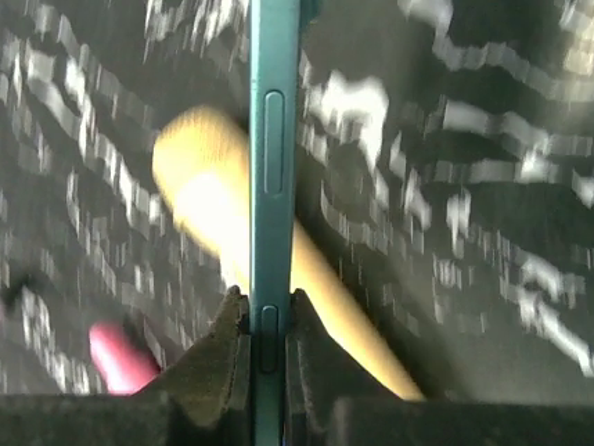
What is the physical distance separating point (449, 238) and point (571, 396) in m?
0.078

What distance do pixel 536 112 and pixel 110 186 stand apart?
0.823ft

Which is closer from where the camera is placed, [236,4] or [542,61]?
[542,61]

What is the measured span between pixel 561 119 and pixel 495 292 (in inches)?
2.82

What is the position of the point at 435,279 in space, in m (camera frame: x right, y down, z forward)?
(0.059, 0.024, 0.233)

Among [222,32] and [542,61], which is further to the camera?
[222,32]

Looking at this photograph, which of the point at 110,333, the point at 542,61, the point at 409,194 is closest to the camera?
the point at 542,61

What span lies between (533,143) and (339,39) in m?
0.087

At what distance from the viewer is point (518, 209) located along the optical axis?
20.6cm

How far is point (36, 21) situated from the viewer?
0.335 metres

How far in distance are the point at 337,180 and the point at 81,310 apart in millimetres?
256

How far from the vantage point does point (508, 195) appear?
0.207m

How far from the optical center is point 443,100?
0.210m

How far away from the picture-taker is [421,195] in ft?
0.743

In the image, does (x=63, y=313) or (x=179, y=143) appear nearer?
(x=179, y=143)

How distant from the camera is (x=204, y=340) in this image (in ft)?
0.346

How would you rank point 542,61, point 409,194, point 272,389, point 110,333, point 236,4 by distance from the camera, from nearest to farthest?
point 272,389, point 542,61, point 409,194, point 236,4, point 110,333

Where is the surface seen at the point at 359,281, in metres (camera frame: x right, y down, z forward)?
(0.029, 0.028, 0.256)

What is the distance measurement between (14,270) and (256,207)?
1.388 feet

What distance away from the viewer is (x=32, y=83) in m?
0.356

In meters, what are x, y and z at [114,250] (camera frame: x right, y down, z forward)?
(-0.122, 0.018, 0.357)

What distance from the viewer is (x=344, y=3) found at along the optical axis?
0.221m

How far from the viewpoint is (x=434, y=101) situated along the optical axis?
0.212 m
